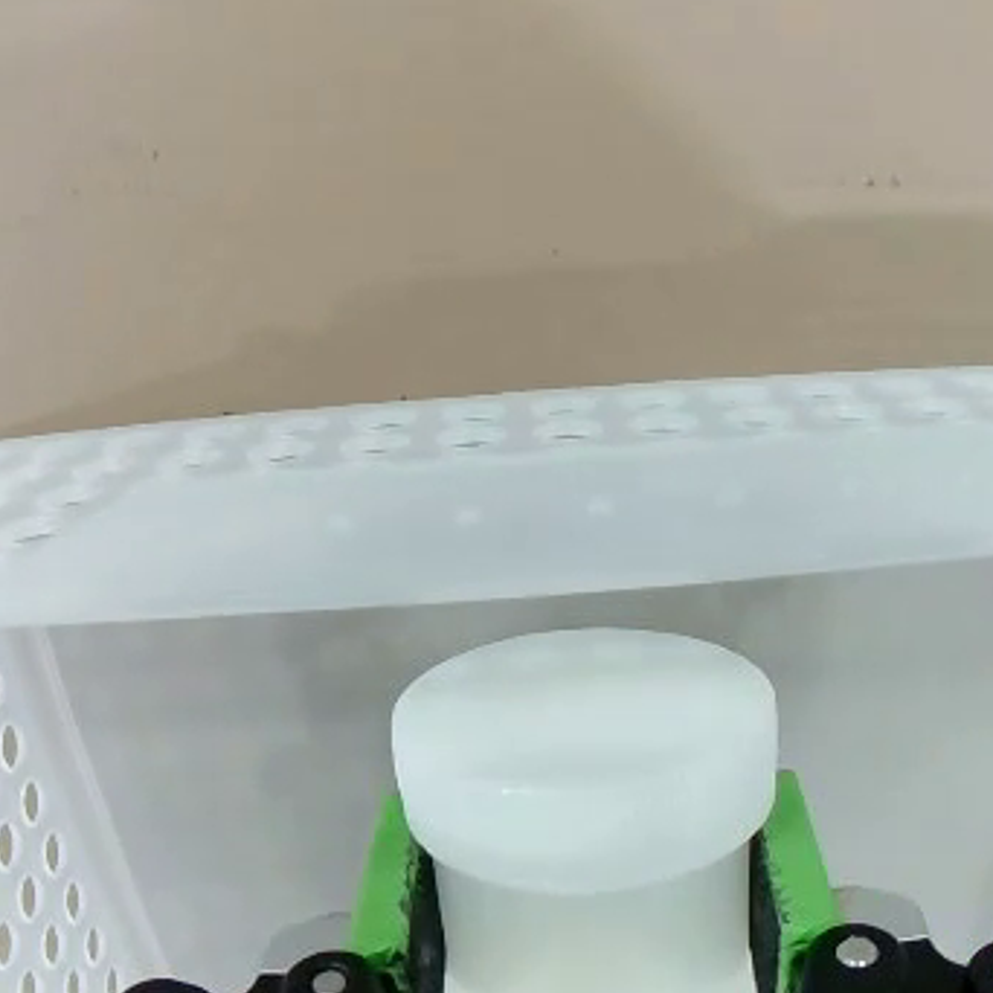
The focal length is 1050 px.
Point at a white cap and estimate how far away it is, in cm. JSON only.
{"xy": [596, 759], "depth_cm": 12.5}
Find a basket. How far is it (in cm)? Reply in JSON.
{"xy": [15, 750], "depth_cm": 16.2}
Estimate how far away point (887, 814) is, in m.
0.190
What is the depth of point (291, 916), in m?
0.195
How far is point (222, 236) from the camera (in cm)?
14.1
